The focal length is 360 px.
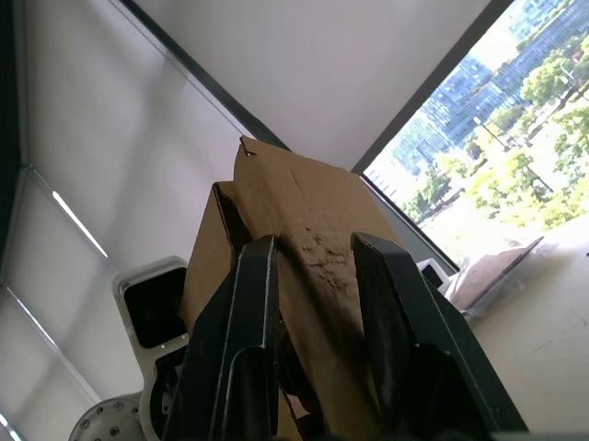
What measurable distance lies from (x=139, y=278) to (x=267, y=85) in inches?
28.04

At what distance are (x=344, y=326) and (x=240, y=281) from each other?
31 mm

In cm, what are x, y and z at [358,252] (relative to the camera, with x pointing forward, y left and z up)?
(9.3, -1.8, -0.9)

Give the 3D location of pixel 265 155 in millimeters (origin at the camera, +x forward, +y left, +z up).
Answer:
(122, 8, 21)

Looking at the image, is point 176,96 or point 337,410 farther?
point 176,96

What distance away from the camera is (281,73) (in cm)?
80.3

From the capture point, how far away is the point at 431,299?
6.9 centimetres

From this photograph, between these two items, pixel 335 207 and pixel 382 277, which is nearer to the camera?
pixel 382 277

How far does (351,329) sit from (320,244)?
27 millimetres

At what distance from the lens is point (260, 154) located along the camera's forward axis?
4.72 inches

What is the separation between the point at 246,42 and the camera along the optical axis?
2.659 feet

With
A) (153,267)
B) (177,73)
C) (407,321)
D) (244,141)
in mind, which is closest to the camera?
(407,321)

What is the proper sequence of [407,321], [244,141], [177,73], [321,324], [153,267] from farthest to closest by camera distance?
[177,73]
[153,267]
[244,141]
[321,324]
[407,321]

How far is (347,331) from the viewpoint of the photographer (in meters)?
0.088

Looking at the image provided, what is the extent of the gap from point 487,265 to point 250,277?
515 millimetres

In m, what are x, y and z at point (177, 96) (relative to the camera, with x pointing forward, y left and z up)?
(0.952, 0.297, 0.322)

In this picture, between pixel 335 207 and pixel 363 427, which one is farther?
pixel 335 207

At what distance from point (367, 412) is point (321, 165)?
0.095m

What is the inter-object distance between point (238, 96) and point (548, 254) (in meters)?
0.712

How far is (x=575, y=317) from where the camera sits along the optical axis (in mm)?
323

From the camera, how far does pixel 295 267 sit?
0.321ft

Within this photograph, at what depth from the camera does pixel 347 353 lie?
0.084 meters

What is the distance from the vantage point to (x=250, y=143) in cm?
12.2
